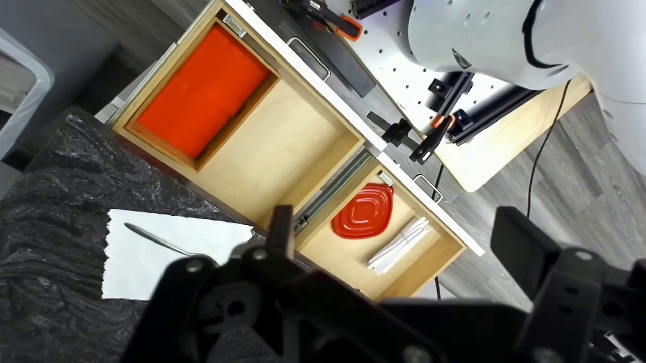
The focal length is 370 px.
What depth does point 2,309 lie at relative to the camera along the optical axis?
65.8 centimetres

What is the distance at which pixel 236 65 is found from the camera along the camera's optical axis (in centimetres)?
71.0

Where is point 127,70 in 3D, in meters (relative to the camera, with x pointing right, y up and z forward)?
(-0.673, 0.383, 1.266)

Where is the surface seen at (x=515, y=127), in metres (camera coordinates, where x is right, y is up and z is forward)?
(0.382, 0.111, 0.748)

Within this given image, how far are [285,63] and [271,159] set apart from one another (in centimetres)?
24.1

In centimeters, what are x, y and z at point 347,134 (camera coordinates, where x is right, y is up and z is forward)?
(4.9, 10.8, 82.3)

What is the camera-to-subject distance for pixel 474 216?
203.9 cm

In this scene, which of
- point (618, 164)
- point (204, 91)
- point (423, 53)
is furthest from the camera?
point (618, 164)

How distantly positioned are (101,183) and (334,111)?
42.7cm

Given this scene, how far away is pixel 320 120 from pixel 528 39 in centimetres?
49.4

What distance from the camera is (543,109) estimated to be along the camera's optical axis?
2.436ft

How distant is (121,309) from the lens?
28.23 inches

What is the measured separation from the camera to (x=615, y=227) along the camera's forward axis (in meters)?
2.367

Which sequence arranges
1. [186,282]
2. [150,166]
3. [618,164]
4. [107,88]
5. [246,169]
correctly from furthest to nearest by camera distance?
[618,164] → [107,88] → [246,169] → [150,166] → [186,282]

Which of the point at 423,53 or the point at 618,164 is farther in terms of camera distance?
the point at 618,164

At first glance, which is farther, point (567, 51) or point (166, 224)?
point (166, 224)

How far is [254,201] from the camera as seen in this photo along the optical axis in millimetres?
865

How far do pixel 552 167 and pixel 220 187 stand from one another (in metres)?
1.898

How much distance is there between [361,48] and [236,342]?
0.669m

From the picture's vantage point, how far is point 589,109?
1915mm

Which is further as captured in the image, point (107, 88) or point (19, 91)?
point (107, 88)

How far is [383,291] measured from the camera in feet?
3.571

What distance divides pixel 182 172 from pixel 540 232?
27.50 inches
